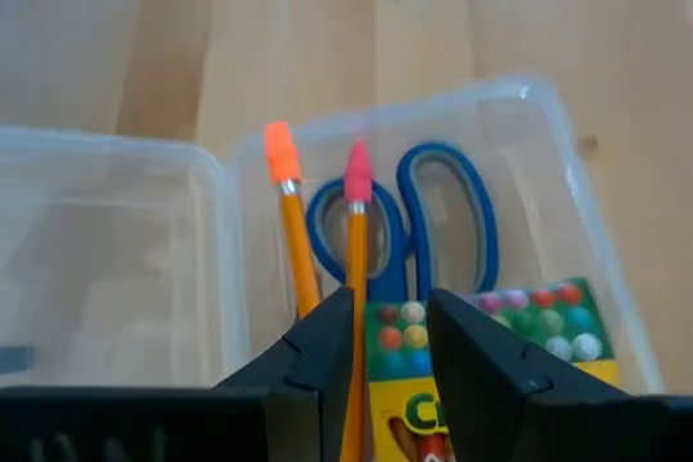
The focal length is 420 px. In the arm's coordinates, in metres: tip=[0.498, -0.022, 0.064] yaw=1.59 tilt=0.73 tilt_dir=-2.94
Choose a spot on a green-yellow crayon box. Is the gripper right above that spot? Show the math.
Green-yellow crayon box: at (405, 366)
Spot straight below the gripper: (399, 326)
Gap right in the image ≈ 0.002 m
Gap up in the image ≈ -0.012 m
Image right, in the arm's axes = (cos(yaw), sin(yaw)) = (cos(1.59), sin(1.59)) = (-0.019, 1.000)
Image up, in the arm's axes = (-sin(yaw), cos(yaw)) = (-1.000, -0.019)
Move = gap right × image right + gap up × image up = 0.002 × (-0.019, 1.000) + (-0.012) × (-1.000, -0.019) = (0.012, 0.002) m
New position = tip + move = (0.498, -0.022) + (0.012, 0.002) = (0.510, -0.020) m
Distance to move = √(0.012² + 0.002²) = 0.012 m
Lined up (within 0.02 m)? 0.012 < 0.02, so yes
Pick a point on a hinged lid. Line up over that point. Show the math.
Hinged lid: at (66, 246)
Spot straight below the gripper: (399, 326)
Gap right in the image ≈ -0.172 m
Gap up in the image ≈ 0.052 m
Image right, in the arm's axes = (cos(yaw), sin(yaw)) = (cos(1.59), sin(1.59)) = (-0.019, 1.000)
Image up, in the arm's axes = (-sin(yaw), cos(yaw)) = (-1.000, -0.019)
Move = gap right × image right + gap up × image up = -0.172 × (-0.019, 1.000) + 0.052 × (-1.000, -0.019) = (-0.049, -0.173) m
New position = tip + move = (0.498, -0.022) + (-0.049, -0.173) = (0.449, -0.195) m
Distance to move = √((-0.049)² + (-0.173)²) = 0.180 m
Lined up before the move (within 0.02 m)? 0.180 ≥ 0.02, so no
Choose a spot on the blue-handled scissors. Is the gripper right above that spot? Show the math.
Blue-handled scissors: at (446, 221)
Spot straight below the gripper: (399, 326)
Gap right in the image ≈ 0.020 m
Gap up in the image ≈ 0.050 m
Image right, in the arm's axes = (cos(yaw), sin(yaw)) = (cos(1.59), sin(1.59)) = (-0.019, 1.000)
Image up, in the arm's axes = (-sin(yaw), cos(yaw)) = (-1.000, -0.019)
Move = gap right × image right + gap up × image up = 0.020 × (-0.019, 1.000) + 0.050 × (-1.000, -0.019) = (-0.050, 0.019) m
New position = tip + move = (0.498, -0.022) + (-0.050, 0.019) = (0.448, -0.003) m
Distance to move = √((-0.050)² + 0.019²) = 0.053 m
Lined up (within 0.02 m)? 0.053 ≥ 0.02, so no
